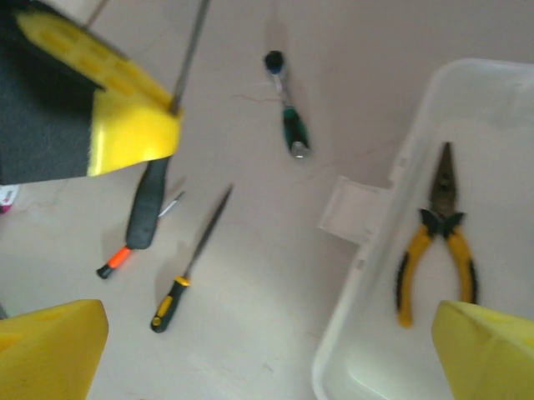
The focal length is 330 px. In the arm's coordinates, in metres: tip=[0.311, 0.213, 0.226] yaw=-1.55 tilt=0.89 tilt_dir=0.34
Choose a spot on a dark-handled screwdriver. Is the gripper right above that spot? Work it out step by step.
Dark-handled screwdriver: pixel (146, 204)
Where the gripper would land: (346, 321)
Gap right in the picture: about -0.071 m
Gap up in the picture: about 0.051 m
Picture right, in the arm's axes = (cos(yaw), sin(yaw)) = (cos(-1.55), sin(-1.55)) = (0.021, -1.000)
Picture up, in the arm's axes = (-sin(yaw), cos(yaw)) = (1.000, 0.021)
Move = gap right * picture right + gap up * picture up = -0.071 * (0.021, -1.000) + 0.051 * (1.000, 0.021) = (0.050, 0.072) m
Goal = tip + move = (0.311, 0.213) + (0.050, 0.072) = (0.361, 0.285) m
Distance to move = sqrt(0.050^2 + 0.072^2) = 0.088 m
Lined up (within 0.02 m)? 0.088 >= 0.02, so no
